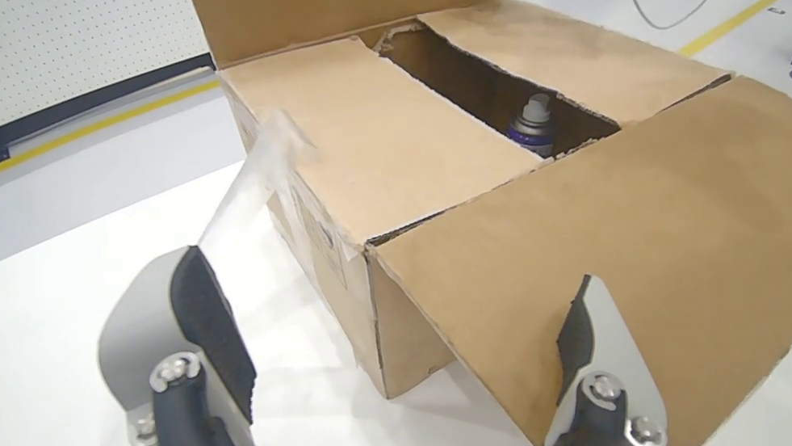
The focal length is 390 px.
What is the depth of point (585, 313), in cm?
10.7
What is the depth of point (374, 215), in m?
0.180
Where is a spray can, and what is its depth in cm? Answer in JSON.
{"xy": [530, 129], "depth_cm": 32.7}
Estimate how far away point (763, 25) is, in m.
2.549
